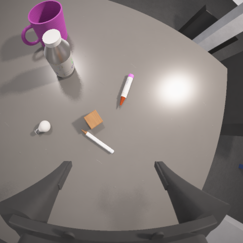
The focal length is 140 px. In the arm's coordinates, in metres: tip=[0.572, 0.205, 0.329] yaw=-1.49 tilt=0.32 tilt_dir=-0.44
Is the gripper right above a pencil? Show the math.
Pencil: at (97, 141)
Going straight down, the gripper lands at: (97, 138)
Gap right in the image: about 0.000 m
Gap up in the image: about -0.006 m
Image right, in the arm's axes = (cos(yaw), sin(yaw)) = (cos(-1.49), sin(-1.49)) = (0.081, -0.997)
Image up, in the arm's axes = (-sin(yaw), cos(yaw)) = (0.997, 0.081)
Move = gap right * image right + gap up * image up = 0.000 * (0.081, -0.997) + (-0.006) * (0.997, 0.081) = (-0.006, 0.000) m
Target = tip + move = (0.572, 0.205) + (-0.006, 0.000) = (0.566, 0.205) m
Distance to move = sqrt((-0.006)^2 + 0.000^2) = 0.006 m
Lined up (within 0.02 m)? 0.006 < 0.02, so yes
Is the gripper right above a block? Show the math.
Block: at (93, 119)
Going straight down, the gripper lands at: (97, 138)
Gap right in the image: about -0.012 m
Gap up in the image: about 0.044 m
Image right, in the arm's axes = (cos(yaw), sin(yaw)) = (cos(-1.49), sin(-1.49)) = (0.081, -0.997)
Image up, in the arm's axes = (-sin(yaw), cos(yaw)) = (0.997, 0.081)
Move = gap right * image right + gap up * image up = -0.012 * (0.081, -0.997) + 0.044 * (0.997, 0.081) = (0.043, 0.016) m
Target = tip + move = (0.572, 0.205) + (0.043, 0.016) = (0.615, 0.221) m
Distance to move = sqrt(0.043^2 + 0.016^2) = 0.046 m
Lined up (within 0.02 m)? 0.046 >= 0.02, so no
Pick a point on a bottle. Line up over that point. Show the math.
Bottle: at (58, 54)
Going straight down, the gripper lands at: (97, 138)
Gap right in the image: about -0.079 m
Gap up in the image: about 0.155 m
Image right, in the arm's axes = (cos(yaw), sin(yaw)) = (cos(-1.49), sin(-1.49)) = (0.081, -0.997)
Image up, in the arm's axes = (-sin(yaw), cos(yaw)) = (0.997, 0.081)
Move = gap right * image right + gap up * image up = -0.079 * (0.081, -0.997) + 0.155 * (0.997, 0.081) = (0.148, 0.091) m
Target = tip + move = (0.572, 0.205) + (0.148, 0.091) = (0.720, 0.296) m
Distance to move = sqrt(0.148^2 + 0.091^2) = 0.174 m
Lined up before moving (within 0.02 m)? 0.174 >= 0.02, so no
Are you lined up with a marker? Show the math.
Marker: at (126, 88)
Going straight down, the gripper lands at: (97, 138)
Gap right in the image: about 0.067 m
Gap up in the image: about 0.121 m
Image right, in the arm's axes = (cos(yaw), sin(yaw)) = (cos(-1.49), sin(-1.49)) = (0.081, -0.997)
Image up, in the arm's axes = (-sin(yaw), cos(yaw)) = (0.997, 0.081)
Move = gap right * image right + gap up * image up = 0.067 * (0.081, -0.997) + 0.121 * (0.997, 0.081) = (0.126, -0.057) m
Target = tip + move = (0.572, 0.205) + (0.126, -0.057) = (0.698, 0.148) m
Distance to move = sqrt(0.126^2 + (-0.057)^2) = 0.138 m
Lined up (within 0.02 m)? 0.138 >= 0.02, so no
